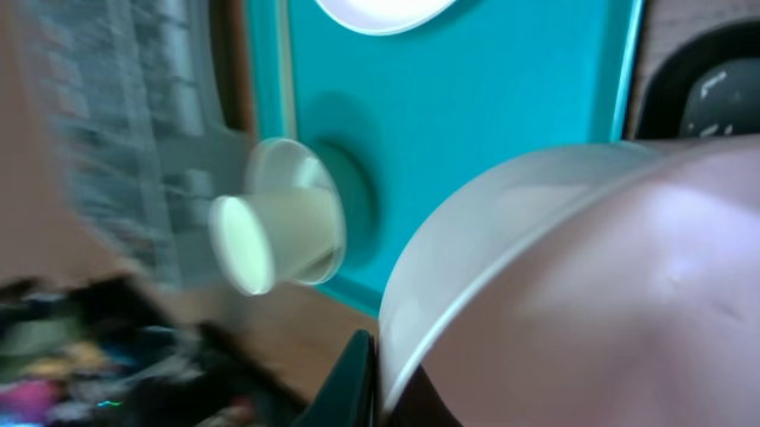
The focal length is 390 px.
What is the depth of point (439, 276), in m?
0.080
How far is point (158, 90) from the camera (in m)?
0.353
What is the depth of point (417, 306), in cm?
8.0
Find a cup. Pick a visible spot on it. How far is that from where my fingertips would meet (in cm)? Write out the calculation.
Where the fingertips would meet: pixel (375, 353), depth: about 9.5 cm
Cup: pixel (276, 229), depth: about 27.0 cm
Ahead = object depth - fingertip depth = 27.0 - 9.5 = 17.5 cm
Right of the fingertips: about -7.0 cm
Down from the fingertips: about -2.3 cm
Distance = sqrt(ahead^2 + right^2 + down^2) = sqrt(17.5^2 + (-7.0)^2 + (-2.3)^2) = 19.0 cm
